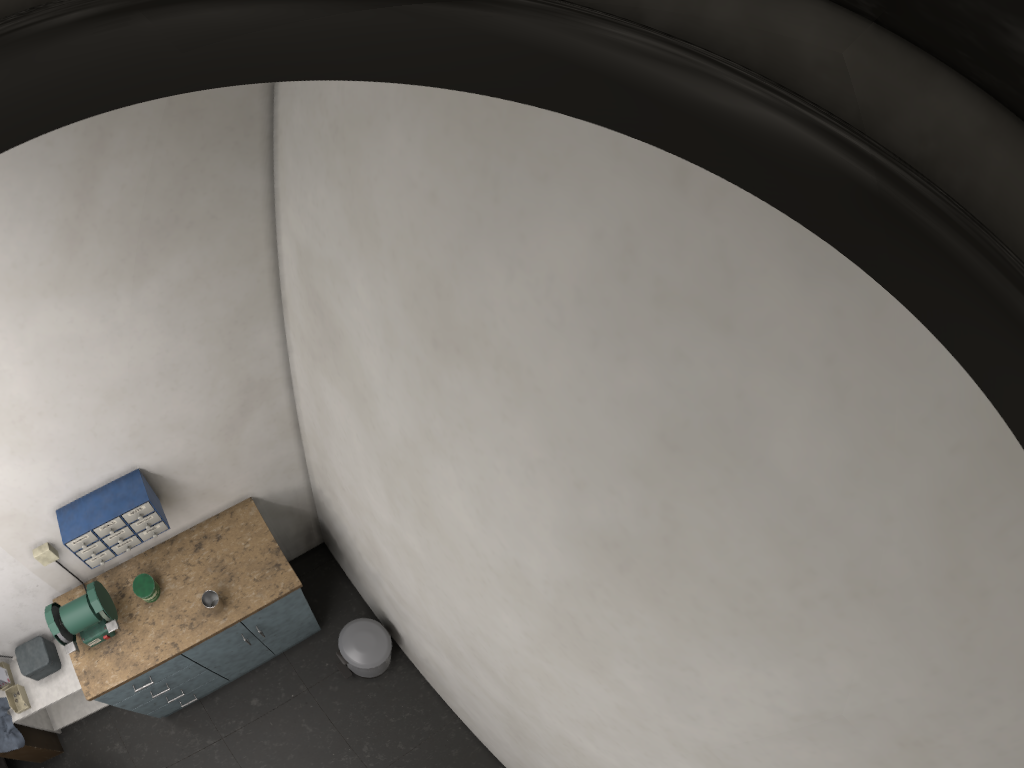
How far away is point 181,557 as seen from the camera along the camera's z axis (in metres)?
1.574

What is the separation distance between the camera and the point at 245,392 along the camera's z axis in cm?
148.0

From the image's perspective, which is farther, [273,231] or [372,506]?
[372,506]

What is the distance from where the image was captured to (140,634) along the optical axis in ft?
4.297

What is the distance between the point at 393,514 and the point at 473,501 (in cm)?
50.8

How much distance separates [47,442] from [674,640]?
163.3cm

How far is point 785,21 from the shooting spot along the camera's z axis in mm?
309

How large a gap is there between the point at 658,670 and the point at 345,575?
2.261 m

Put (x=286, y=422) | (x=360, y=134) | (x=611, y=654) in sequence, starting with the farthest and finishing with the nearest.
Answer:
(x=286, y=422)
(x=611, y=654)
(x=360, y=134)

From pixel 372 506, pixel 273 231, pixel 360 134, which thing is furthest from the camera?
pixel 372 506

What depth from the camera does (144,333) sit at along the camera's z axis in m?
1.056

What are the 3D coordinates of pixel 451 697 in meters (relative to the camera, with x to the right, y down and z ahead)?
(-0.285, 1.474, 1.964)

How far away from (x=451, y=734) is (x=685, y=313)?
8.188ft

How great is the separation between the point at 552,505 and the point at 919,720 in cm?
59.6

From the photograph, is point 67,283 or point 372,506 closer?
point 67,283

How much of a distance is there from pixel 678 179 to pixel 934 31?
250 millimetres

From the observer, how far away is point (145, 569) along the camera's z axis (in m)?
1.484

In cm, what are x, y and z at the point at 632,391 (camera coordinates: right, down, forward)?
(12.7, 0.8, 50.6)

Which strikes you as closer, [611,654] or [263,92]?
[611,654]

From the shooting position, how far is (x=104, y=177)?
0.732m

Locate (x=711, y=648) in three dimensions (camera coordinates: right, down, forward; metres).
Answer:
(0.270, 0.357, 0.557)

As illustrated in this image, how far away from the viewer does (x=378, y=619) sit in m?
2.378

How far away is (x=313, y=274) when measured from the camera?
107.0 centimetres
